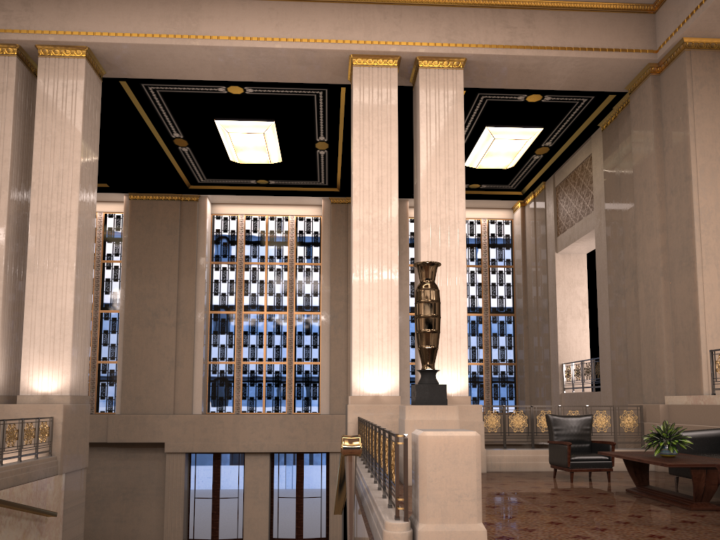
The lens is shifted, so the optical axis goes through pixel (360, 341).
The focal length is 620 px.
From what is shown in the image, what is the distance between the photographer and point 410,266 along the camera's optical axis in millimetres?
16871

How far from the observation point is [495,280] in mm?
16958

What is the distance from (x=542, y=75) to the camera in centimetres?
1019

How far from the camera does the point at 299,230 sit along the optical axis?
1681 centimetres

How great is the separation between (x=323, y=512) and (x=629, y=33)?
1210cm

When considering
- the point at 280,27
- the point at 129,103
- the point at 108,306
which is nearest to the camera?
the point at 280,27

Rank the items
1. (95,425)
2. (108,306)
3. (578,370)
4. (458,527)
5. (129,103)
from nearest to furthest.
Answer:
(458,527) < (129,103) < (578,370) < (95,425) < (108,306)

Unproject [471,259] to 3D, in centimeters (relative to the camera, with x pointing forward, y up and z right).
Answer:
(1698, 223, 305)

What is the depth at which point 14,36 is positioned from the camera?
9.21 m

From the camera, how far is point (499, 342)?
55.1 ft

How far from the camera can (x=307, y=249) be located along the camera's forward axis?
1678 centimetres

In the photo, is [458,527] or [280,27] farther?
[280,27]

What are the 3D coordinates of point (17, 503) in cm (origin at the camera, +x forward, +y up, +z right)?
(736, -192, -406)

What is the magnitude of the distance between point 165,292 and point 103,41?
737cm

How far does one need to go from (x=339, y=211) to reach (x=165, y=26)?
7455 mm

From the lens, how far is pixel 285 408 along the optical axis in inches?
642

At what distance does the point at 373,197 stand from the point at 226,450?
827cm

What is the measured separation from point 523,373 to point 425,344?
9.05 m

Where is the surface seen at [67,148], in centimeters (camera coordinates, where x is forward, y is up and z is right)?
(925, 288, -436)

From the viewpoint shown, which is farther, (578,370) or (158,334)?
(158,334)

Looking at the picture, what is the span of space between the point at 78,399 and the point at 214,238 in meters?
8.34

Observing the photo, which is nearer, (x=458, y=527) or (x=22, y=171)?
(x=458, y=527)

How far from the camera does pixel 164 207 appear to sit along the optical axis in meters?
16.0
